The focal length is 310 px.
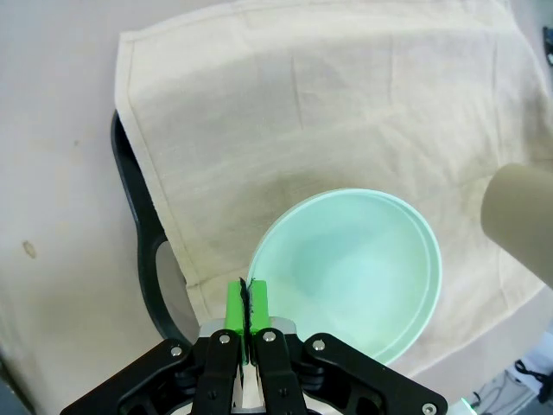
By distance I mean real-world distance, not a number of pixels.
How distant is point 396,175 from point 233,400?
0.662ft

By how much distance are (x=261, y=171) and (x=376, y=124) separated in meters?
0.093

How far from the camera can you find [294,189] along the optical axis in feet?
0.720

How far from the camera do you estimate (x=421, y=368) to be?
0.857ft

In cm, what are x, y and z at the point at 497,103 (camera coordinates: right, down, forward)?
(21.4, -10.5, 23.7)

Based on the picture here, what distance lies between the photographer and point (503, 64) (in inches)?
9.09

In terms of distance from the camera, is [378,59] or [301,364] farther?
[378,59]

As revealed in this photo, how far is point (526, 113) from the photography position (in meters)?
0.244

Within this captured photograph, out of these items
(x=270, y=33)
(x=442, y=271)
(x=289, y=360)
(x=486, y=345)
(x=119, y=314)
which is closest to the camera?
(x=289, y=360)

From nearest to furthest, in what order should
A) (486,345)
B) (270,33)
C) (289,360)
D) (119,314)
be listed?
(289,360) < (270,33) < (119,314) < (486,345)

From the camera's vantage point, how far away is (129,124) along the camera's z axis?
173mm

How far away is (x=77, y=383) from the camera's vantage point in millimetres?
227

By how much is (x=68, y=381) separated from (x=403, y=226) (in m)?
0.322

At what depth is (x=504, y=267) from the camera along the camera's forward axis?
269 millimetres

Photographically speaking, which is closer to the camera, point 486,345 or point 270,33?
point 270,33

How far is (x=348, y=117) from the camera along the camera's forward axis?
0.215 meters

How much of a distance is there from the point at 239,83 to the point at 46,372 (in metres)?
0.317

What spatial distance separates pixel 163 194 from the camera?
0.650 ft

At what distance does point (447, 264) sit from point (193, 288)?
0.717 ft

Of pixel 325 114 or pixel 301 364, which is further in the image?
pixel 325 114

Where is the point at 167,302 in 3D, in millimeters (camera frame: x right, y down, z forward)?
(-83, 69, 225)

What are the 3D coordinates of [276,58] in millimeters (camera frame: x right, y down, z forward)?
(0, -103, 194)

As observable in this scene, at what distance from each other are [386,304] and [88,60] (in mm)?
267
